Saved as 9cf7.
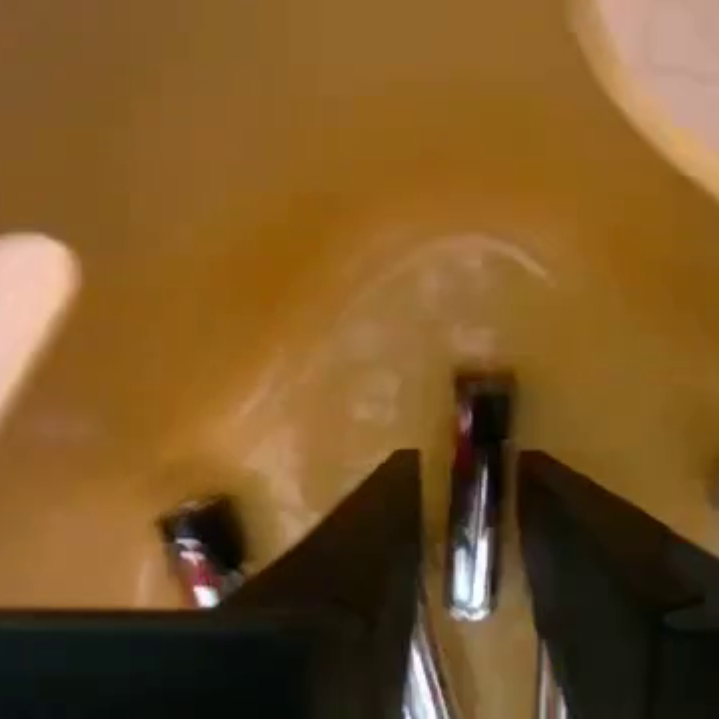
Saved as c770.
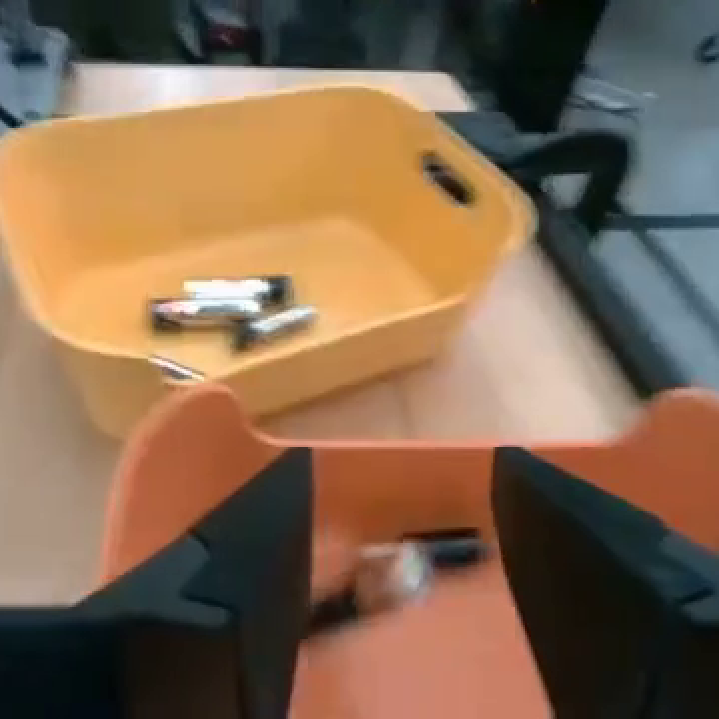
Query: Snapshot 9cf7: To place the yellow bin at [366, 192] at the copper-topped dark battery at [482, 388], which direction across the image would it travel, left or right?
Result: right
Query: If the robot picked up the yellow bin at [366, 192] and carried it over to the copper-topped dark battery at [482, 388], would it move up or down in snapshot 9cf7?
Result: down
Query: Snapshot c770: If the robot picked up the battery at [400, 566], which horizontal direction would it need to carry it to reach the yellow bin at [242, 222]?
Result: left
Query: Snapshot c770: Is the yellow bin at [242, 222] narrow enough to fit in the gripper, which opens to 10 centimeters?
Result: no
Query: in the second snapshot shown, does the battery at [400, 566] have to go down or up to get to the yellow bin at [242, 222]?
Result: up
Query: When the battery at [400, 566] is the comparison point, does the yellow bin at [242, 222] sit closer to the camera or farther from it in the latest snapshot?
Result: farther
